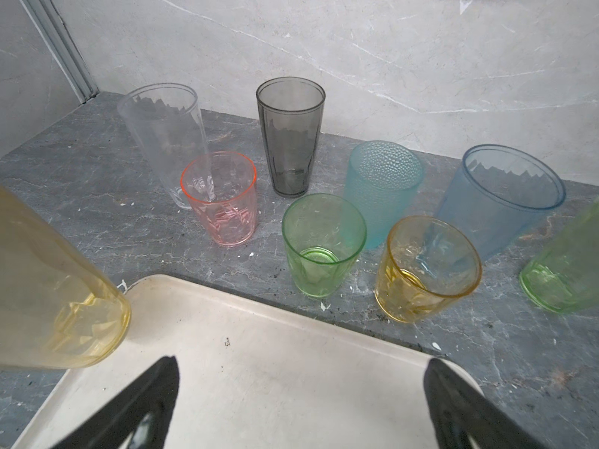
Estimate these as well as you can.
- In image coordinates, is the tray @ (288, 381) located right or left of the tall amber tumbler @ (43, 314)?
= right
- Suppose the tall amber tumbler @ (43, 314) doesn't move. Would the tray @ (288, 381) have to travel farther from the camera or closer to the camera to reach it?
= closer
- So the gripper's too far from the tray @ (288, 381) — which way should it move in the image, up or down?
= down
